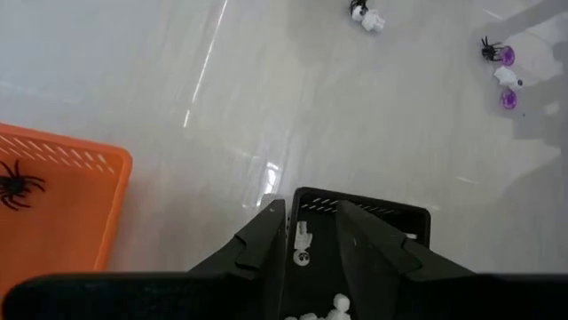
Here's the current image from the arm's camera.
For the fingertips to be even with the black spider seen at [13, 185], the arm must advance 75 mm.
The side-to-side move that centers the gripper on the black spider seen at [13, 185] is 191 mm to the left.
